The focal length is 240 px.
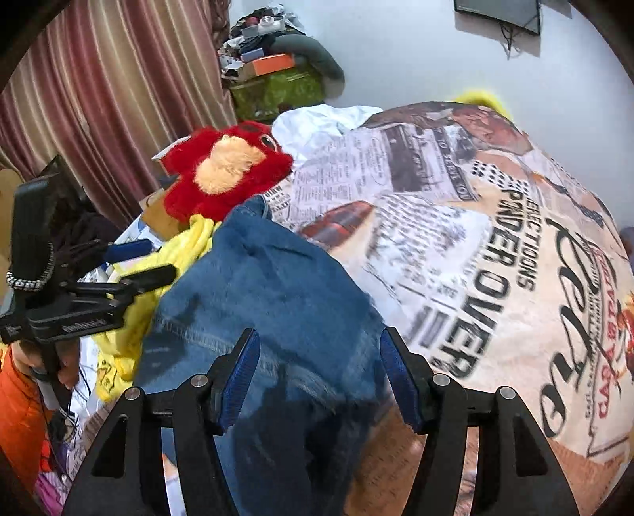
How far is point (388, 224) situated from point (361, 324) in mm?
165

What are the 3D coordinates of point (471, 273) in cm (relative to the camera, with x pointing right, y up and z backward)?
(16.5, -0.6, -22.7)

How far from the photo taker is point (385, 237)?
0.952 feet

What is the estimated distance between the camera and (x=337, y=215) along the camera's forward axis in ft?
1.053

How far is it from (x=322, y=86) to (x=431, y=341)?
167.7 cm

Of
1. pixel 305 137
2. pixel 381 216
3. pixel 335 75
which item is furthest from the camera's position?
pixel 335 75

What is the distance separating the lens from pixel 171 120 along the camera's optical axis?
109.1 centimetres

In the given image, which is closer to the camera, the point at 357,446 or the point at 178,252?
the point at 357,446

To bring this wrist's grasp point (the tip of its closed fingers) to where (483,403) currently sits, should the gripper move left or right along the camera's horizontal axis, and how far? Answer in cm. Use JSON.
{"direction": "right", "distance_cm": 5.6}

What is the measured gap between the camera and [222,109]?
125.4 cm

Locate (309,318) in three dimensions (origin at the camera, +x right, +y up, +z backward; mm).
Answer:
(-8, -39, -184)

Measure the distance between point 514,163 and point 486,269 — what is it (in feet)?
0.918

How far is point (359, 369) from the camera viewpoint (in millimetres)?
156

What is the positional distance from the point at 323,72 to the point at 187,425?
1656 millimetres

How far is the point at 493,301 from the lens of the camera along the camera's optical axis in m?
0.200

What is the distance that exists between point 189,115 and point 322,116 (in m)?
1.100

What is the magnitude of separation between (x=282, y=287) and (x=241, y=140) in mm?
398

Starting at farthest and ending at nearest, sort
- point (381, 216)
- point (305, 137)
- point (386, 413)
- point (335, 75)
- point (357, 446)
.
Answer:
point (335, 75), point (305, 137), point (381, 216), point (386, 413), point (357, 446)

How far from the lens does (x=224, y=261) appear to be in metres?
0.242

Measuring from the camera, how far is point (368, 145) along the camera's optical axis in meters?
0.420

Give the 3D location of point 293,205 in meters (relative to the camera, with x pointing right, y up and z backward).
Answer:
(-0.041, 0.099, -0.377)

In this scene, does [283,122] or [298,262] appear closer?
[298,262]

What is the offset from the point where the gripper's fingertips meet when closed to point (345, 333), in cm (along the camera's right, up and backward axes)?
(1.7, -1.0, -4.0)

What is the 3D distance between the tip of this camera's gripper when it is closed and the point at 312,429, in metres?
0.069

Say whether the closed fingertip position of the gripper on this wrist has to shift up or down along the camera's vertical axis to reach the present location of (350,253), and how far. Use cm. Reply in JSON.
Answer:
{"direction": "up", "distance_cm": 5.4}

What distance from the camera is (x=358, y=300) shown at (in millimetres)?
190

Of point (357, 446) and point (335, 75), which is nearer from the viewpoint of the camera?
point (357, 446)
